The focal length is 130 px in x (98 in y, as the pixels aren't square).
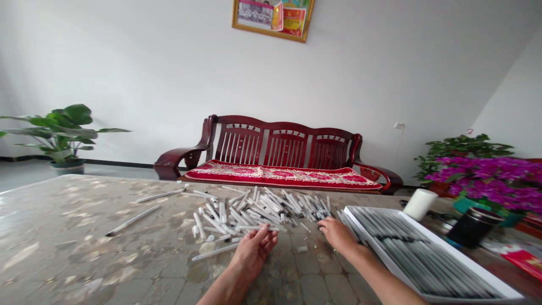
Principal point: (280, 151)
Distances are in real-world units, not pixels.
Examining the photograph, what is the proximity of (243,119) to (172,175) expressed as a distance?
35.56 inches

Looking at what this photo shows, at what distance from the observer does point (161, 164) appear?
32.90 inches

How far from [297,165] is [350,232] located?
3.698 ft

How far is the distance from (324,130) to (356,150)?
504mm

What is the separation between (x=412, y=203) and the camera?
1.877 ft

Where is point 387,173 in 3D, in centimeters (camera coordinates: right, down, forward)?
(91.1, 25.4, 114.1)

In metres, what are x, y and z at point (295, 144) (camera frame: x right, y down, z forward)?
(0.162, -0.086, 1.491)

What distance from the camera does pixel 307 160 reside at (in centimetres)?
152.6

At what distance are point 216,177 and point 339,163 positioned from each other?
1.315 m

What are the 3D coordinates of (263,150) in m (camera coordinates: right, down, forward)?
(-0.196, -0.002, 1.444)

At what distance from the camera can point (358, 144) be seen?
1556 mm

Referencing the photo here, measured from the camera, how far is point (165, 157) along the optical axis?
873mm

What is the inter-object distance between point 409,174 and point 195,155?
2778 mm

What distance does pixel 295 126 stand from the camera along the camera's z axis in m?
1.484

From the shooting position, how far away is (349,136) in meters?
1.604

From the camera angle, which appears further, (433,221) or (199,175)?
(199,175)

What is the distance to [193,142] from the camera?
139.9 centimetres

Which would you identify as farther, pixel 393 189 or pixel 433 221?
pixel 393 189

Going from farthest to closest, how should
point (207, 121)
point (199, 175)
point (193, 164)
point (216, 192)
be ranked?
point (207, 121), point (193, 164), point (199, 175), point (216, 192)

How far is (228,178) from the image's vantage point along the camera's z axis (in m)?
0.949

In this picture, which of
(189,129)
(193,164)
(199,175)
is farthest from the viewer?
(189,129)

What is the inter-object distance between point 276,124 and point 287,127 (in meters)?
0.130

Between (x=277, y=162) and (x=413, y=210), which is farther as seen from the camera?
(x=277, y=162)
